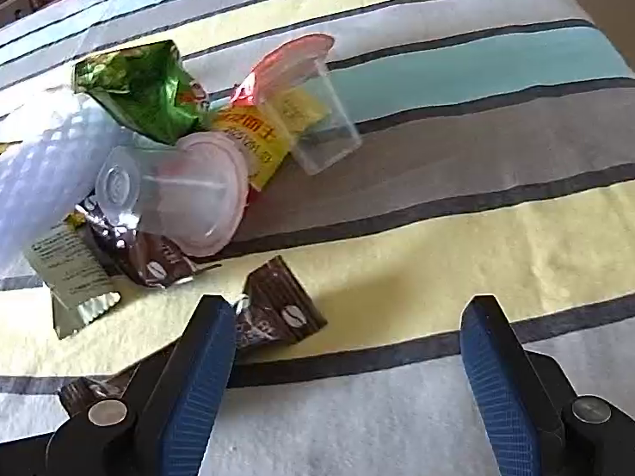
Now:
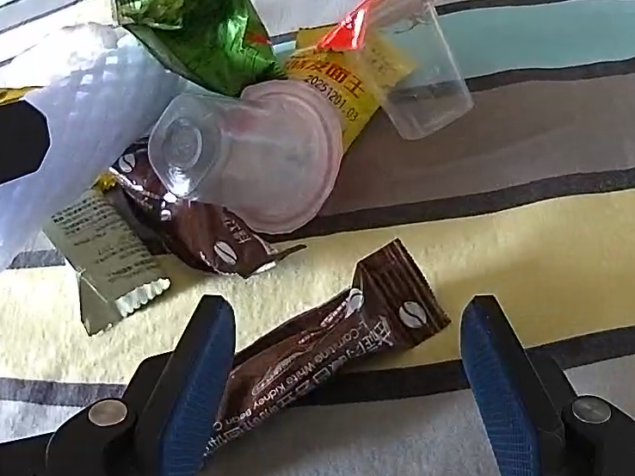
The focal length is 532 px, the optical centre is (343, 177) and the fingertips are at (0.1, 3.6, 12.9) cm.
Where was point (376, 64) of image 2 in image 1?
[287, 114]
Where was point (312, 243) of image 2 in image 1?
[228, 262]
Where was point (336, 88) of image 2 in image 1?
[251, 135]
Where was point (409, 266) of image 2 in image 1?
[289, 277]
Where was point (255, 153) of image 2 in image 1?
[184, 193]
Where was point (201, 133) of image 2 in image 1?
[129, 179]
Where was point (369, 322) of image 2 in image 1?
[253, 320]
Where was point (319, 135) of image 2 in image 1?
[231, 176]
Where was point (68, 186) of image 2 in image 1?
[43, 221]
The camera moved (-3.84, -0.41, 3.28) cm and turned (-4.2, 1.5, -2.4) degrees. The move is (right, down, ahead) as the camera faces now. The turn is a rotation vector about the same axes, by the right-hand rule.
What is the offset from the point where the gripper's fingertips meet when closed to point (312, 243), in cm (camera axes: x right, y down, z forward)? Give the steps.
Same point in image 1: (228, 262)
Lens distortion: small
With the camera's turn undone = (228, 262) rotated by (4.2, -1.5, 2.4) degrees = (212, 218)
Shift in x = 212 − 312 = -100 px
Pixels from centre = 212 − 343 = -131 px
Depth = (focal length × move right − pixels from centre × move ahead) ÷ shift = (532 × (-3.84) − (-131) × 3.28) ÷ (-100) = (-2042.88 − (-429.68)) ÷ (-100) = -1613.2 ÷ (-100) = 16.1 cm
Right of the camera = (x − centre x) × depth ÷ focal length = (312 − 343) × 16.1 ÷ 532 = -0.9 cm
Down from the camera = (y − centre y) × depth ÷ focal length = (243 − 177) × 16.1 ÷ 532 = 2.0 cm
From the fingertips = (right, down, depth) − fingertips = (-0.9, 2.0, 16.1) − (0.1, 3.6, 12.9) = (-1.0, -1.6, 3.2) cm
Between the fingers? no
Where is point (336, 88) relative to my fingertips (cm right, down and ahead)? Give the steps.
Same point in image 1: (251, 135)
Lens distortion: small
With the camera's turn undone = (251, 135) rotated by (4.2, -1.5, 2.4) degrees = (238, 91)
Shift in x = 238 − 336 = -98 px
Pixels from centre = 238 − 343 = -105 px
Depth = (focal length × move right − pixels from centre × move ahead) ÷ shift = (532 × (-3.84) − (-105) × 3.28) ÷ (-98) = (-2042.88 − (-344.4)) ÷ (-98) = -1698.48 ÷ (-98) = 17.3 cm
Right of the camera = (x − centre x) × depth ÷ focal length = (336 − 343) × 17.3 ÷ 532 = -0.2 cm
Down from the camera = (y − centre y) × depth ÷ focal length = (88 − 177) × 17.3 ÷ 532 = -2.9 cm
From the fingertips = (right, down, depth) − fingertips = (-0.2, -2.9, 17.3) − (0.1, 3.6, 12.9) = (-0.3, -6.5, 4.4) cm
Between the fingers? no
